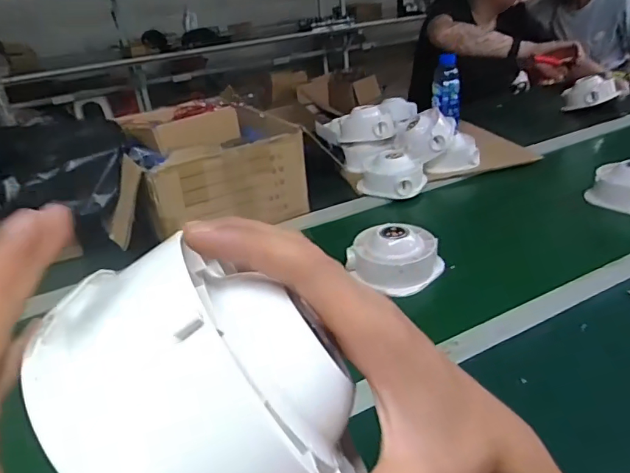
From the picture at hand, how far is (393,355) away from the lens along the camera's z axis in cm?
18.2

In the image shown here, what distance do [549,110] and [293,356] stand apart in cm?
147.3

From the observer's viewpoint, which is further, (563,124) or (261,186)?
(563,124)

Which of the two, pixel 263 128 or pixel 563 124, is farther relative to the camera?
pixel 563 124

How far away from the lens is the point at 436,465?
17.5 cm

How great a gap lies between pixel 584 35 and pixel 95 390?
2408 millimetres

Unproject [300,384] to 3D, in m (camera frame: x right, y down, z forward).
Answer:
(-0.005, 0.050, 0.165)

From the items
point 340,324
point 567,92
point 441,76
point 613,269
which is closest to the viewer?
point 340,324

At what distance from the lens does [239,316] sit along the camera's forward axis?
0.546 feet

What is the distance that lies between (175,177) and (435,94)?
0.751 metres

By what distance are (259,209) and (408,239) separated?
11.47 inches

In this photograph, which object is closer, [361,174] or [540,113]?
[361,174]

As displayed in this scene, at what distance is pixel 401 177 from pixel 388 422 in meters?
0.850

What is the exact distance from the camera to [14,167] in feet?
7.326

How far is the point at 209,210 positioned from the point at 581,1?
6.258 feet

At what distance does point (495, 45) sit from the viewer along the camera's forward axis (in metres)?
1.382

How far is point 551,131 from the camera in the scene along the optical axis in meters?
1.314

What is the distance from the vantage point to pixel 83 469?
12.5 cm

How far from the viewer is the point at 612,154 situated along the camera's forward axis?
1.378 metres

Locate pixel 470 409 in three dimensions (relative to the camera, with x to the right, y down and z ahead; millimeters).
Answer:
(63, 70, 197)

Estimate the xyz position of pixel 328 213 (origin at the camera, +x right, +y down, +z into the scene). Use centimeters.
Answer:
(2.6, -4.7, 97.8)

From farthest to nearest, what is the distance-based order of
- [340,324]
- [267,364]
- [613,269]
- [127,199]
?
[127,199]
[613,269]
[340,324]
[267,364]

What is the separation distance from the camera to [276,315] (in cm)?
17.3
